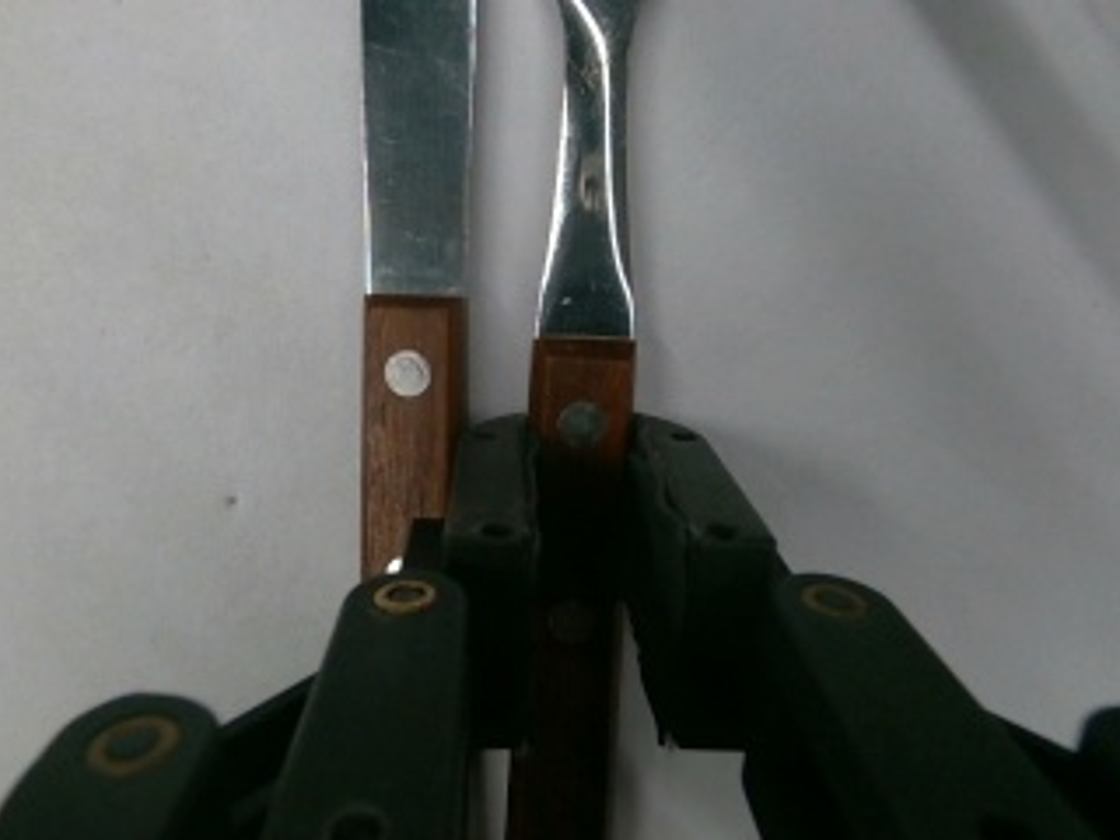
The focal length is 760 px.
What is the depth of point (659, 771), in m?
0.101
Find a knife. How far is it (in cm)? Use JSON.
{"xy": [435, 131], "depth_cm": 9.5}
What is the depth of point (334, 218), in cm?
10.1
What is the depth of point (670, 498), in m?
0.075
